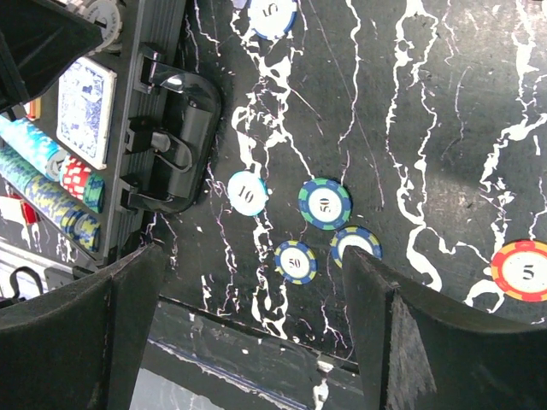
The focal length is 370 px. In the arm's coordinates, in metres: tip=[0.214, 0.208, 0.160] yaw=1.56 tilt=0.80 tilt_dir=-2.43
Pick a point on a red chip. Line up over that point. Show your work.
Red chip: at (529, 270)
Spot straight below the gripper: (371, 182)
Gap right in the image ≈ 0.102 m
Gap up in the image ≈ -0.042 m
Image right, in the arm's axes = (cos(yaw), sin(yaw)) = (cos(1.56), sin(1.56)) = (0.011, 1.000)
Image up, in the arm's axes = (-sin(yaw), cos(yaw)) = (-1.000, 0.011)
Move = gap right * image right + gap up * image up = 0.102 * (0.011, 1.000) + (-0.042) * (-1.000, 0.011) = (0.043, 0.102) m
Goal = tip + move = (0.214, 0.208) + (0.043, 0.102) = (0.257, 0.310) m
Length of the move = sqrt(0.043^2 + 0.102^2) = 0.111 m
Lined up before the move (within 0.02 m)? 0.111 >= 0.02, so no
